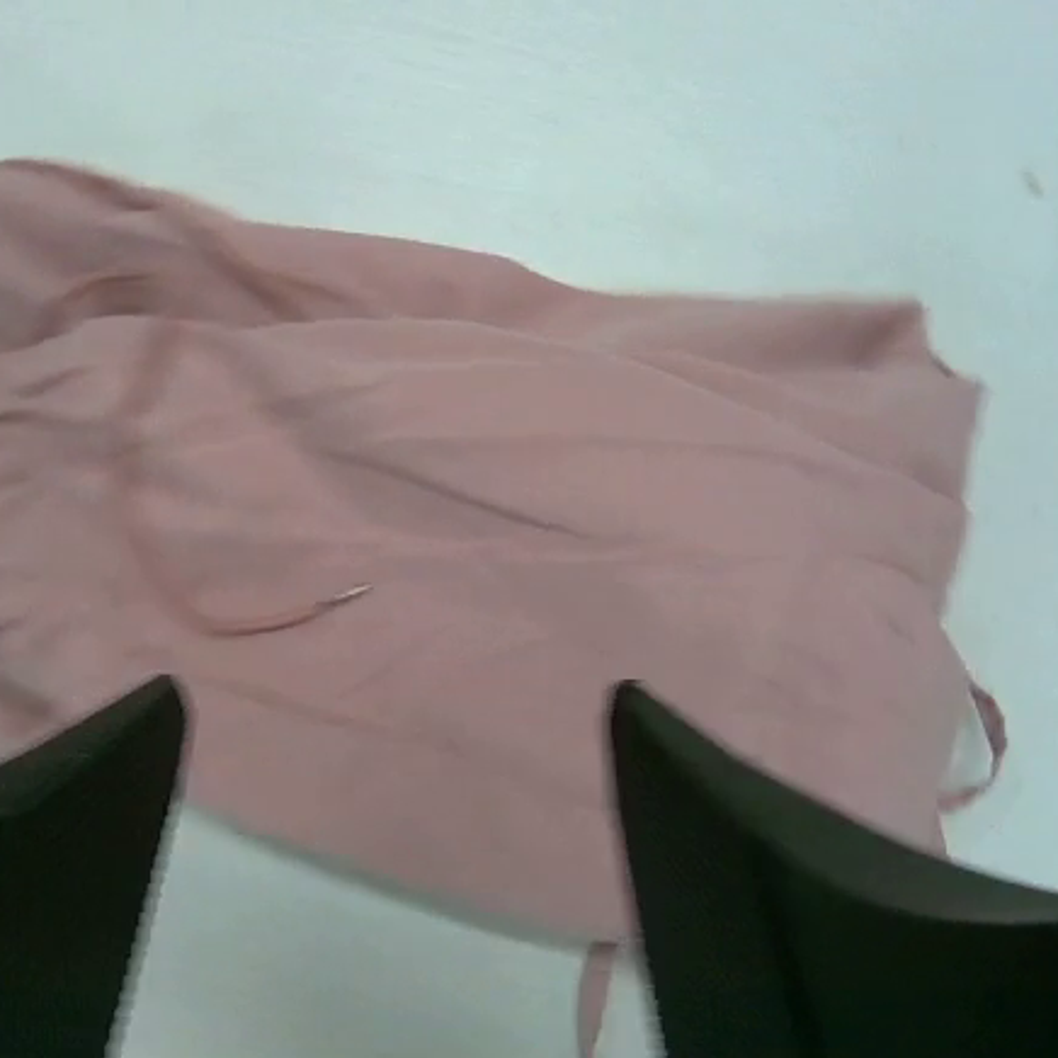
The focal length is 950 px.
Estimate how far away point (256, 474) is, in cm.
37.1
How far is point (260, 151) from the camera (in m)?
0.40
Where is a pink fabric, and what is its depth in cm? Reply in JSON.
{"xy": [30, 435], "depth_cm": 39.3}
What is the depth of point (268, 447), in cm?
37.3
